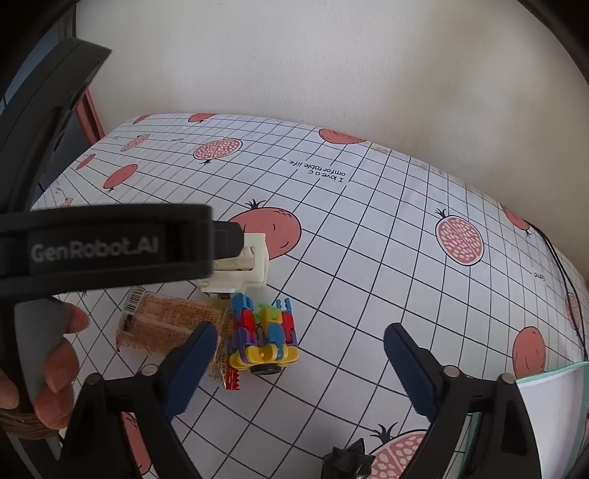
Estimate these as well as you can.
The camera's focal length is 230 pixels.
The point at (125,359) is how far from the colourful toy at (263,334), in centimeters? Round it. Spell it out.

twelve centimetres

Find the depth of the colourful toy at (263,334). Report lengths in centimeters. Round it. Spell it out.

eleven centimetres

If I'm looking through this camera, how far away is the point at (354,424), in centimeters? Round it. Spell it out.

eleven centimetres

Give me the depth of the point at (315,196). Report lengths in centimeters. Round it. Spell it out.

twenty-one centimetres

